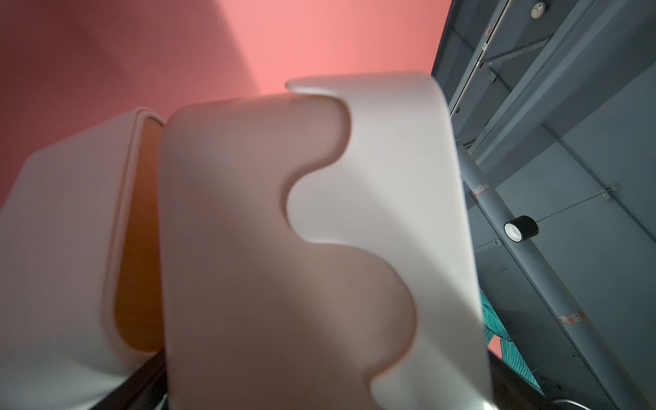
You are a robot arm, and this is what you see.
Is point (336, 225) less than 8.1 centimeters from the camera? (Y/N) Y
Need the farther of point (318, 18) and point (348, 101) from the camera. Comparing point (318, 18) with point (348, 101), the object at greater depth is point (318, 18).
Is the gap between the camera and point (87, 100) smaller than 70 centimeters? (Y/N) Y
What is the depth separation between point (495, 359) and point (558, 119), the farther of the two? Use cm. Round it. The depth of point (558, 119) minus the depth of point (495, 359) comes out to 202 centimeters.
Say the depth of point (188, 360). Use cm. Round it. The image puts point (188, 360) at a depth of 6 centimeters.
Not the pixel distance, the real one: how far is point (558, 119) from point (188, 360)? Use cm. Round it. distance from point (558, 119) to point (188, 360) is roughly 307 centimeters
